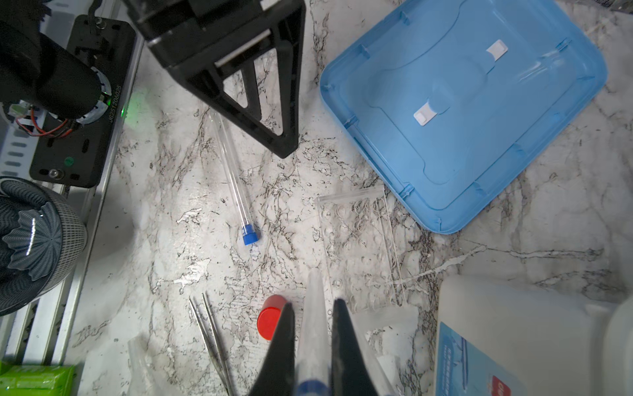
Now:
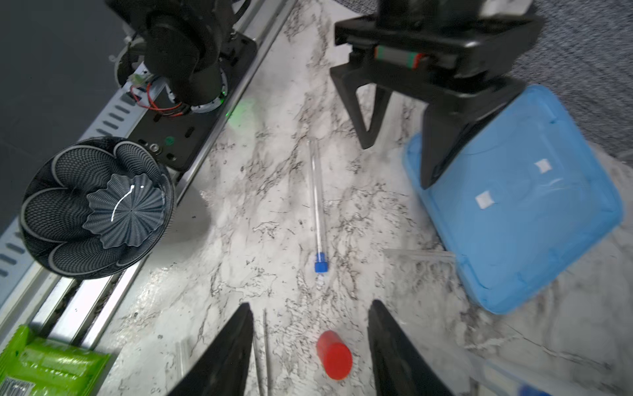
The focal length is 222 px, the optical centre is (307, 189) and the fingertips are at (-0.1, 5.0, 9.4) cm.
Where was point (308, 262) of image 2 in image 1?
[238, 237]
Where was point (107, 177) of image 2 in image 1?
[14, 216]
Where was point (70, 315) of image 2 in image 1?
[34, 342]
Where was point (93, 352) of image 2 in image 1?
[62, 367]
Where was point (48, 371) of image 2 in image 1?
[25, 390]
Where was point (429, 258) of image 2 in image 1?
[366, 197]
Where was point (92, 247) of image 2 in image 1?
[21, 283]
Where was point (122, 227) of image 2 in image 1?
[47, 257]
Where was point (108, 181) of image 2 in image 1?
[19, 219]
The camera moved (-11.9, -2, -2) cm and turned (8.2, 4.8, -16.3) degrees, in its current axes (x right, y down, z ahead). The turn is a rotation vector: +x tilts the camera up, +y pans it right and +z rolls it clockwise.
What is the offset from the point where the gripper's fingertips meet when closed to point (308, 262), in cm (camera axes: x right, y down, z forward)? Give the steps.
Same point in image 1: (238, 237)
Lens distortion: small
Without the rotation = (238, 237) rotated by (-8.2, -4.8, 16.3) degrees = (198, 247)
Parallax in x = 198 - 308 = -110 px
Pixels from centre = 198 - 307 = -109 px
Depth = (focal length * move right - pixels from centre * move ahead) / parallax = (222 * (-11.9) - (-109) * (-2)) / (-110) = (-2641.8 - 218) / (-110) = -2859.8 / (-110) = 26.0 cm
Right of the camera: about 0.1 cm
Down from the camera: about 7.9 cm
From the fingertips = (right, down, depth) - fingertips = (0.1, 7.9, 26.0) - (-0.1, 5.0, 9.4) = (0.2, 2.9, 16.6) cm
If I closed now, would that point be between the fingertips? no
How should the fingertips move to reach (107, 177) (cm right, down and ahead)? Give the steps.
Same point in image 1: (14, 216)
Lens distortion: small
Without the rotation = (14, 216) rotated by (-8.2, -4.8, 16.3) degrees = (-43, 156)
Parallax in x = -43 - 107 = -150 px
Pixels from centre = -43 - 307 = -350 px
Depth = (focal length * move right - pixels from centre * move ahead) / parallax = (222 * (-11.9) - (-350) * (-2)) / (-150) = (-2641.8 - 700) / (-150) = -3341.8 / (-150) = 22.3 cm
Right of the camera = (x - centre x) * depth / focal length = (107 - 307) * 22.3 / 222 = -20.1 cm
Down from the camera = (y - centre y) * depth / focal length = (177 - 189) * 22.3 / 222 = -1.2 cm
From the fingertips = (right, down, depth) - fingertips = (-20.1, -1.2, 22.3) - (-0.1, 5.0, 9.4) = (-20.0, -6.2, 12.9) cm
If I closed now, would that point be between the fingertips? no
